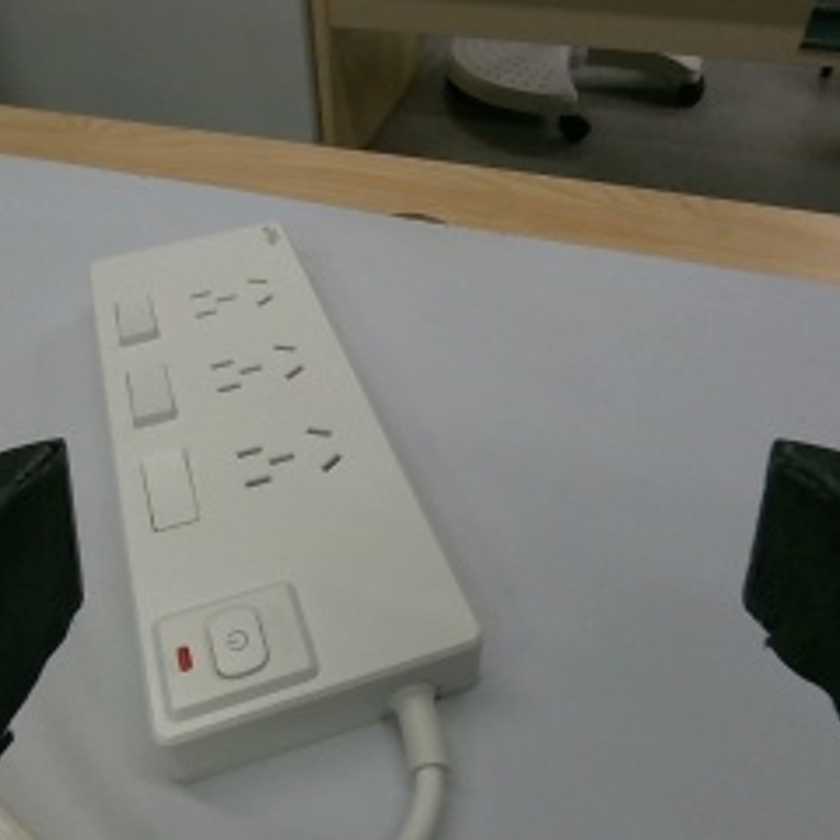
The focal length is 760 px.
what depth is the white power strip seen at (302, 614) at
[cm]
20.0

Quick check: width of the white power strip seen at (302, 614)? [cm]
8.4

